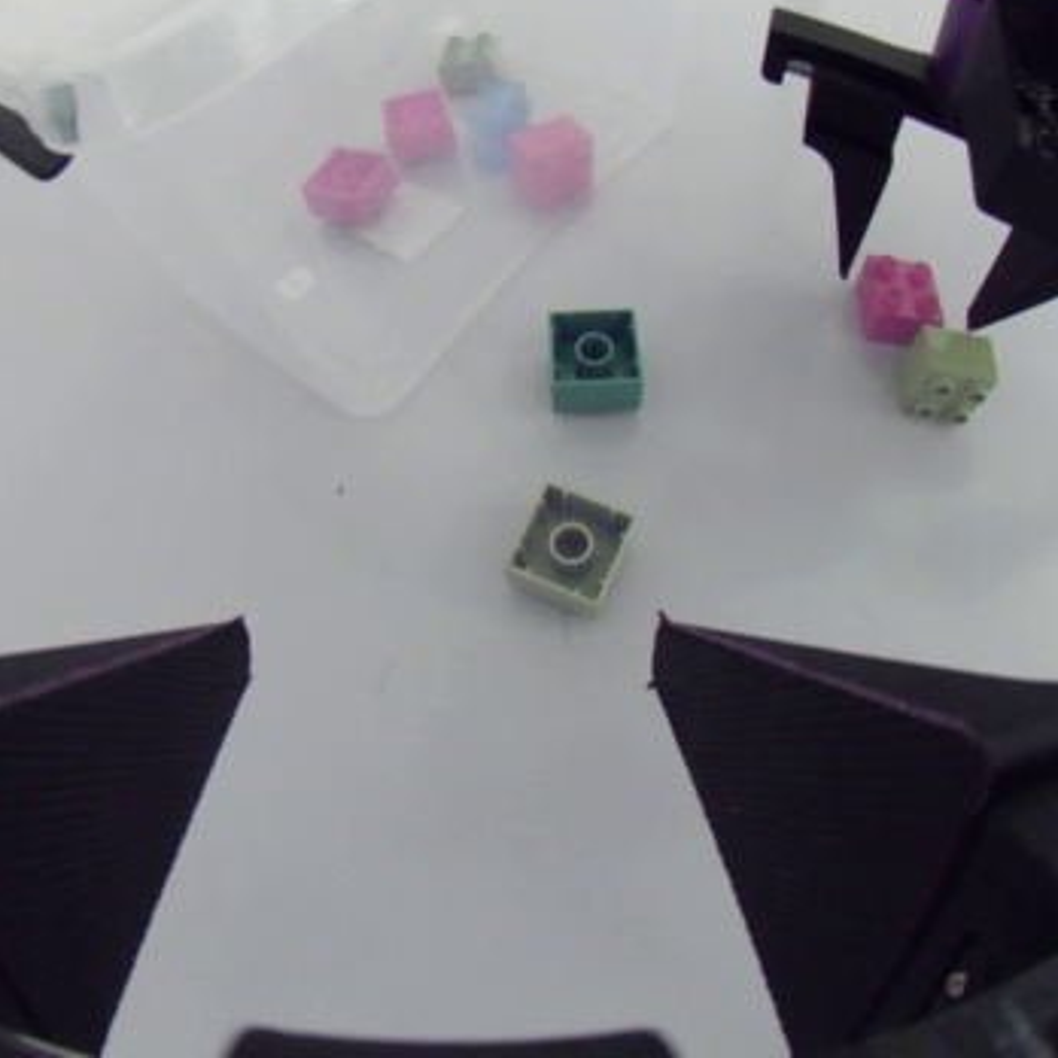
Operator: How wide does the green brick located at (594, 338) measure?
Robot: 1.3 in.
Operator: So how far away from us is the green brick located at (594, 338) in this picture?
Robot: 9.3 in.
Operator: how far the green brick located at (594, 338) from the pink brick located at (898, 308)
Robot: 4.9 in.
